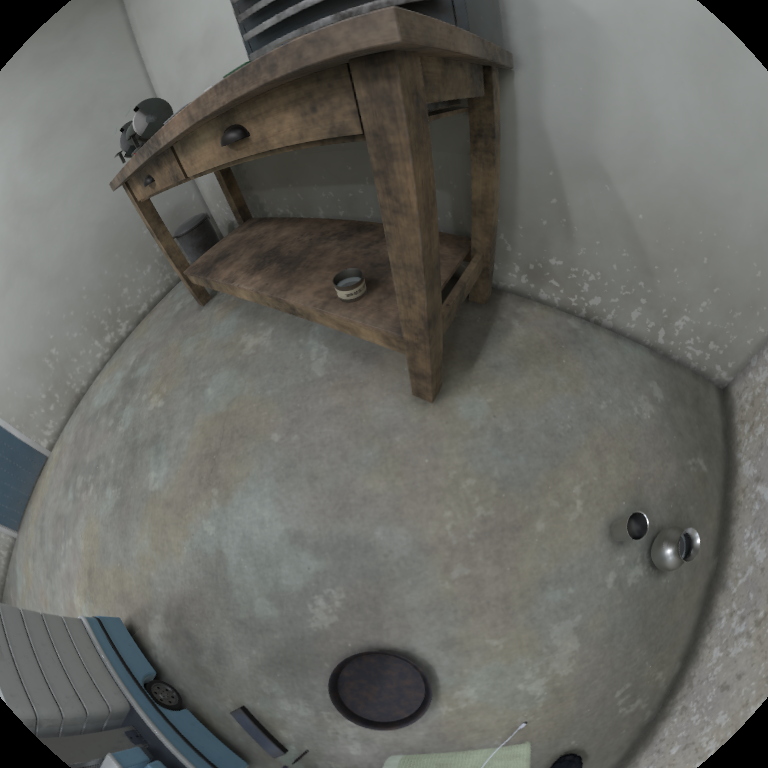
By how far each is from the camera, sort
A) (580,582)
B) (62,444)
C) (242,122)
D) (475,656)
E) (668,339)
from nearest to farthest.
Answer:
(242,122), (475,656), (580,582), (668,339), (62,444)

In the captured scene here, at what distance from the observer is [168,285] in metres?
1.632

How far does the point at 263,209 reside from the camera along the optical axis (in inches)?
55.36

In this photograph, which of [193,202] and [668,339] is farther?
[193,202]

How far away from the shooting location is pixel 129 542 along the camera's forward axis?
729 mm

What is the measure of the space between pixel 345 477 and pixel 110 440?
1.263m

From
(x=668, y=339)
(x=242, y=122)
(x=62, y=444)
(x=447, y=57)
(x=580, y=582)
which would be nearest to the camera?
(x=447, y=57)

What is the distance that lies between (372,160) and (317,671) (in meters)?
1.074

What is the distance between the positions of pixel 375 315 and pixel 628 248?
2.716 ft

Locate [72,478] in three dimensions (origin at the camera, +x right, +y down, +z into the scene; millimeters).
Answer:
(-1702, 516, 928)

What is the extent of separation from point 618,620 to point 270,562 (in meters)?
0.960

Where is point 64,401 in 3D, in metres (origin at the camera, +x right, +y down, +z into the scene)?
(-2.084, 0.114, 1.139)

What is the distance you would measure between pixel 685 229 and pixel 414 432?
1.045m

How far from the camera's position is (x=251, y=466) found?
0.850m

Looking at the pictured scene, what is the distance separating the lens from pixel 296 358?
1064mm

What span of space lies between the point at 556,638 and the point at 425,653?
326mm

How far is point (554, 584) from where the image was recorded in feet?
1.753

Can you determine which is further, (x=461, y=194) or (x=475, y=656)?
(x=461, y=194)

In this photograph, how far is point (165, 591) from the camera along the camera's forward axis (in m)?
0.627

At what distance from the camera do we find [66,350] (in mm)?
1088

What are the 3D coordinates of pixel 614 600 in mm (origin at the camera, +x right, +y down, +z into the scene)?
(594, 558, 458)

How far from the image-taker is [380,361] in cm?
99.1
